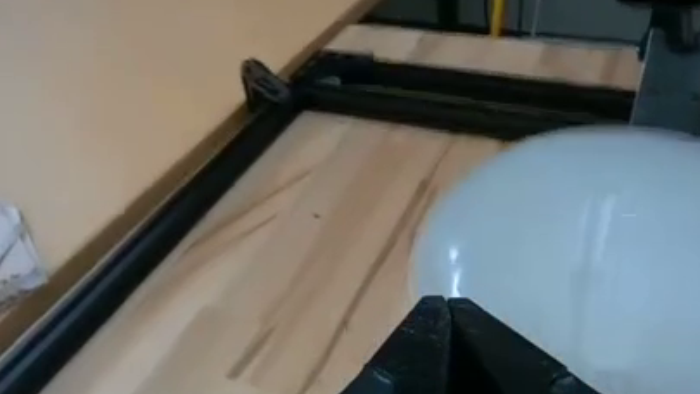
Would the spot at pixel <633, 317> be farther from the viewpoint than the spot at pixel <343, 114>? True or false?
False.
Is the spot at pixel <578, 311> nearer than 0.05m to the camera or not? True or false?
False.
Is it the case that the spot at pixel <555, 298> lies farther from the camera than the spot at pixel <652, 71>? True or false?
False.
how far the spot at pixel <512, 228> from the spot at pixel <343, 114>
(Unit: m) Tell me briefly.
The distance is about 0.386m.
